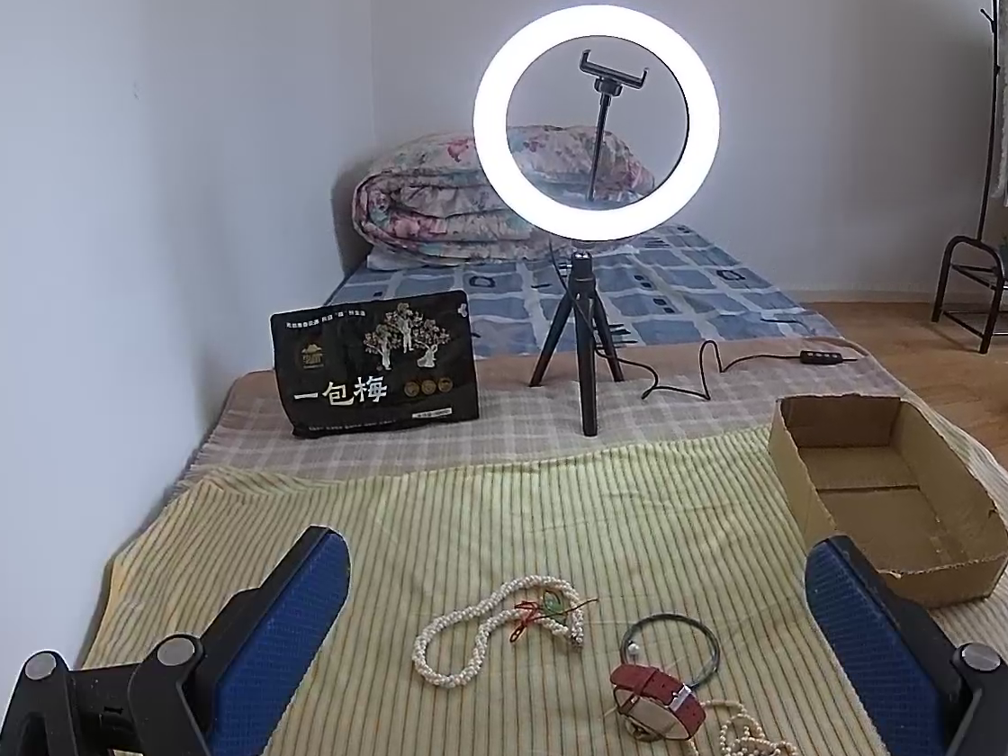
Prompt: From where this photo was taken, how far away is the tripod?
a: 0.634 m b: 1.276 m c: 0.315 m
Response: a

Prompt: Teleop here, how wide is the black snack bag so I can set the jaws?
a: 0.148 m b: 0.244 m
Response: a

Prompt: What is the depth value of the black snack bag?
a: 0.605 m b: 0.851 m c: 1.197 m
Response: a

